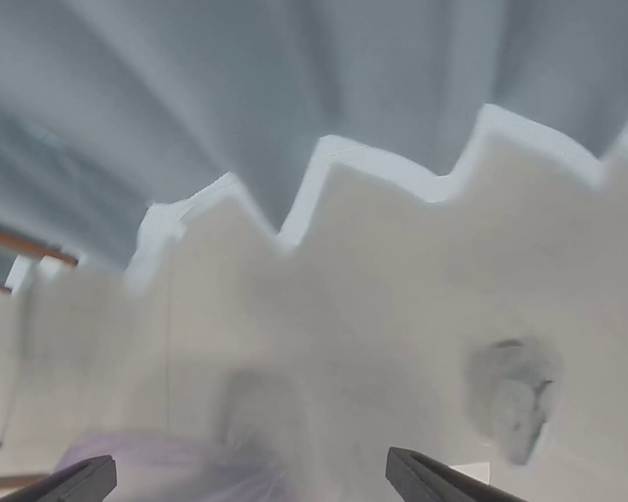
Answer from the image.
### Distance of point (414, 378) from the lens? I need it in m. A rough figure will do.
0.29 m.

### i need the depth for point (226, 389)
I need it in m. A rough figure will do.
0.32 m.

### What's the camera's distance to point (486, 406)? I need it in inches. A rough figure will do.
10 in.

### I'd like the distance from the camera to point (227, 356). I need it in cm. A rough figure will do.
34 cm.

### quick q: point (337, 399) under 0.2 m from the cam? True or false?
False.

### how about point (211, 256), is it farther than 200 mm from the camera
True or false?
True.

